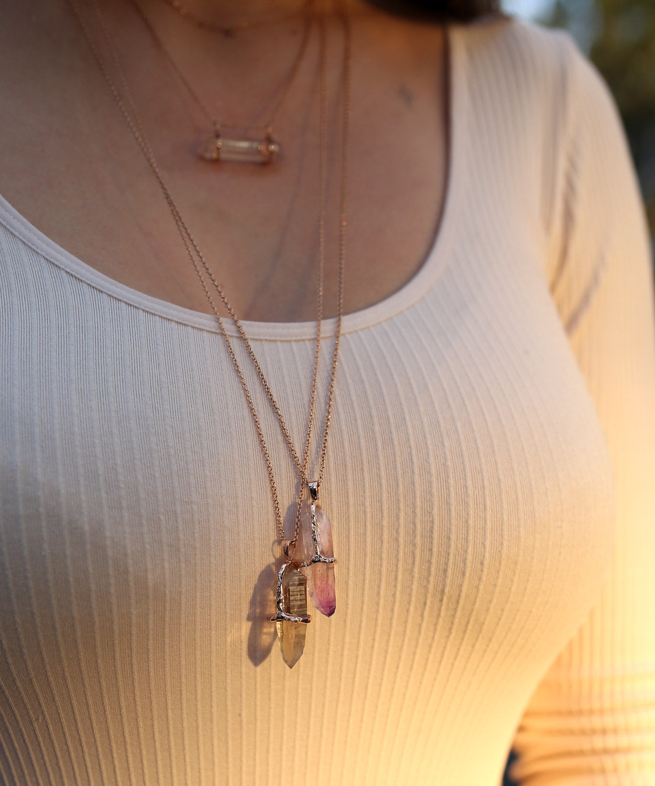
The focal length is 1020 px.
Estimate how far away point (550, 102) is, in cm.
53.3
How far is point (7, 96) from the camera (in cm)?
44.7
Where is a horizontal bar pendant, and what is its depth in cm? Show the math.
Location: (238, 149)
Endpoints: (199, 149), (278, 150)
Apparent size = √((278 − 199)² + (150 − 149)²) = 79 px
Actual size ≈ 3.7 cm
Distance = focal length × actual size ÷ apparent size = 1020 × 3.7 ÷ 79 = 47.8 cm
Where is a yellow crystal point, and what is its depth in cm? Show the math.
Location: (295, 609)
Endpoints: (290, 667), (295, 565)
Apparent size = √((295 − 290)² + (667 − 565)²) = 102 px
Actual size ≈ 3.9 cm
Distance = focal length × actual size ÷ apparent size = 1020 × 3.9 ÷ 102 = 39.0 cm
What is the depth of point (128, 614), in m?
0.38
